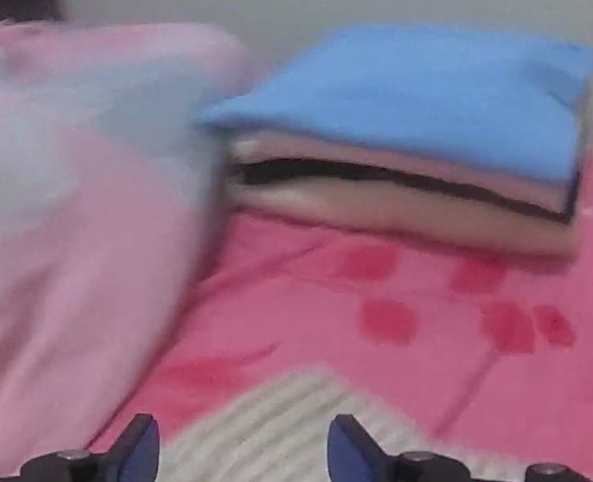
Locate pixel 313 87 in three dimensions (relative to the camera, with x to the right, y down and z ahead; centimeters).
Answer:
(1.4, -12.2, 47.0)

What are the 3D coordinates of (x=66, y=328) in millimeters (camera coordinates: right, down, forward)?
(-146, 54, 363)

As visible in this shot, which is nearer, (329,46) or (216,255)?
(216,255)

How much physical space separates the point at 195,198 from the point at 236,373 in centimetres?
14.6

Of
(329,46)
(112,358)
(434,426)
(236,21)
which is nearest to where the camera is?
(434,426)

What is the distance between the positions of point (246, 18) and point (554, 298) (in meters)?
1.353

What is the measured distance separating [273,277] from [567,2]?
41.16 inches

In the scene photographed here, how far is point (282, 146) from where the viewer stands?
0.475m

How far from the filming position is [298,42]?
1515 millimetres

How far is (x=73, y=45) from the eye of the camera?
65.1 cm

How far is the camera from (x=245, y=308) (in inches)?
16.75

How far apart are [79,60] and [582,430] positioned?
549 mm

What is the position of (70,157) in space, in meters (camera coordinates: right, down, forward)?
(-0.162, -0.063, 0.413)

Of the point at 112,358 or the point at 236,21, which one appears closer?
the point at 112,358

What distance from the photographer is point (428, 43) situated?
1.629 ft

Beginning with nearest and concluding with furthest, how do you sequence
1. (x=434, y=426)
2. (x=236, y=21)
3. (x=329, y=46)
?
(x=434, y=426) → (x=329, y=46) → (x=236, y=21)

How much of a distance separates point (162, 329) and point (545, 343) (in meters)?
0.253

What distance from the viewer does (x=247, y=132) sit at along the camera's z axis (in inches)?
19.26

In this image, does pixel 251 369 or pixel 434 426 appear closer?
pixel 434 426

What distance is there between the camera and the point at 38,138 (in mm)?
405

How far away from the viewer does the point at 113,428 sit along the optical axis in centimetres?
34.5

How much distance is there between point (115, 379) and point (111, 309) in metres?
0.047

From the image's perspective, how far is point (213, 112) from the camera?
0.496 metres
